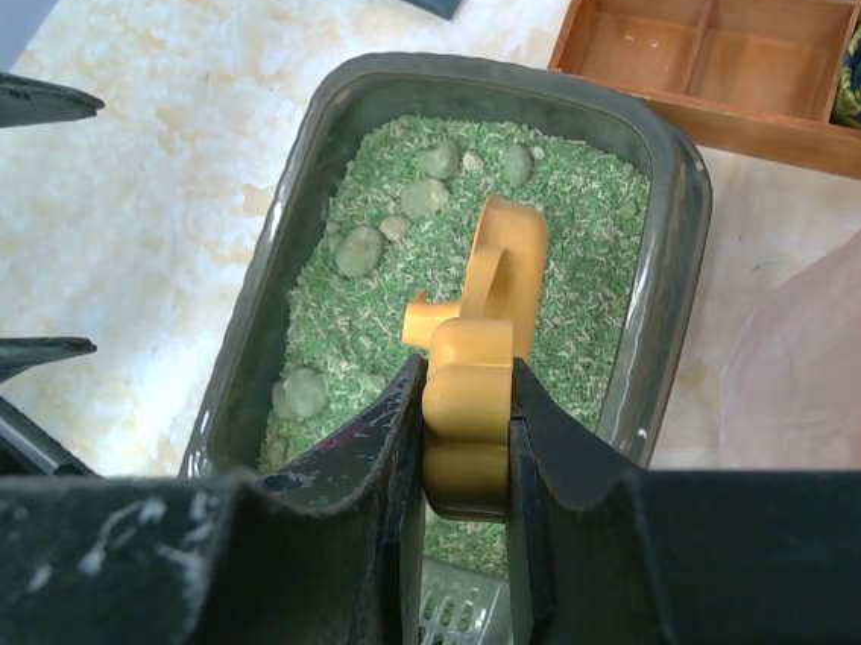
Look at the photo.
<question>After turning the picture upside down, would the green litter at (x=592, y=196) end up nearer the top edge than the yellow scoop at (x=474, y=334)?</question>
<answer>No.</answer>
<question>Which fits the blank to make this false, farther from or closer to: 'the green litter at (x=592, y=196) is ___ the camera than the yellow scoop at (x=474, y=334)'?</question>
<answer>Closer to.</answer>
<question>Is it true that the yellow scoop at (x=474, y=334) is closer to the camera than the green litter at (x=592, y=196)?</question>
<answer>Yes.</answer>
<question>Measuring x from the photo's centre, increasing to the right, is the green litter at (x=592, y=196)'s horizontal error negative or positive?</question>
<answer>Positive.</answer>
